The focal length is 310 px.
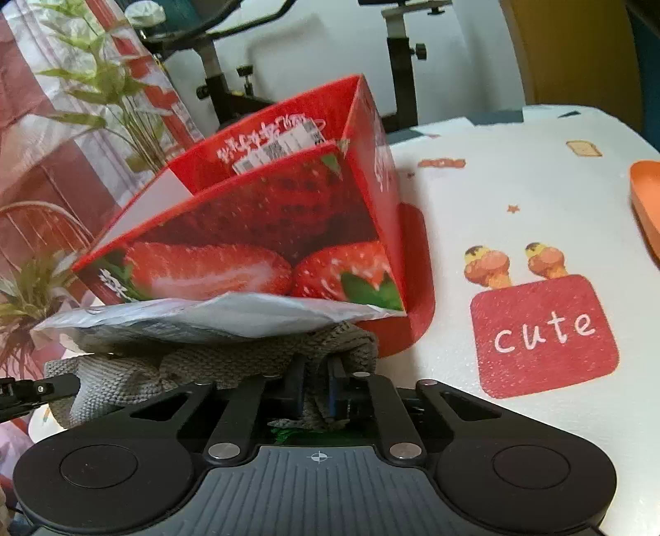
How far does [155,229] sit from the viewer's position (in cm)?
18.0

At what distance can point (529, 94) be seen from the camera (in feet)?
1.335

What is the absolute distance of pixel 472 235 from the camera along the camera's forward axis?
223 mm

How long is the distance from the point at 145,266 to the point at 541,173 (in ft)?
1.212

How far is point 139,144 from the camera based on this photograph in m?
0.629

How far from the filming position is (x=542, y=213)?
20.2 cm

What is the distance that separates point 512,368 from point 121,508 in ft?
0.590

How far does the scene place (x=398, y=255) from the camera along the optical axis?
0.673ft

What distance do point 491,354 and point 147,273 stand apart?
24.8 cm

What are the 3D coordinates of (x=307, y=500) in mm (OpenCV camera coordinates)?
(-2, 39, 47)

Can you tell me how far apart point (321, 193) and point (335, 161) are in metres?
0.019

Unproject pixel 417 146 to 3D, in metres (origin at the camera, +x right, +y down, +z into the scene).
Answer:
(0.137, -0.192, 0.372)

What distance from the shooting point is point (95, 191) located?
0.529 meters

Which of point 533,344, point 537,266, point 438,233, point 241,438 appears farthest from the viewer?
point 438,233

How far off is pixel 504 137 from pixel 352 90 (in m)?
0.200

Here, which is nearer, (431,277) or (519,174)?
(431,277)

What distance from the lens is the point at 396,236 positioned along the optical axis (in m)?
0.213

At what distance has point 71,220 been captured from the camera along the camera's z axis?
47.7 centimetres

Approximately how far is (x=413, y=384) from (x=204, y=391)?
12.3 centimetres

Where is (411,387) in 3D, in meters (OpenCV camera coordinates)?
(0.054, 0.058, 0.166)

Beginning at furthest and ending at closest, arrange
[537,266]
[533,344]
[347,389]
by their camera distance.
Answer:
1. [537,266]
2. [533,344]
3. [347,389]

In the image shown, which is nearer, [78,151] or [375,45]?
[78,151]

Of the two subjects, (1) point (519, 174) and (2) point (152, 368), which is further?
(1) point (519, 174)
